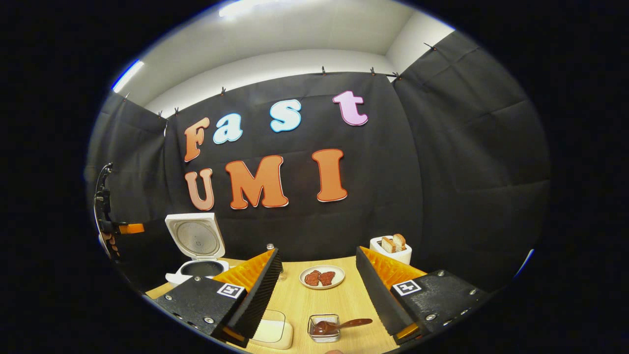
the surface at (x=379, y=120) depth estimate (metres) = 0.79
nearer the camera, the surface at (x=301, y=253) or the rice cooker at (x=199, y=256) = rice cooker at (x=199, y=256)
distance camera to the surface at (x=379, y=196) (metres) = 0.78
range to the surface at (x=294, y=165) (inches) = 31
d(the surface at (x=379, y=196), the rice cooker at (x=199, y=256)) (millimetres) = 928
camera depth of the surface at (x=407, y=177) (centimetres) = 77
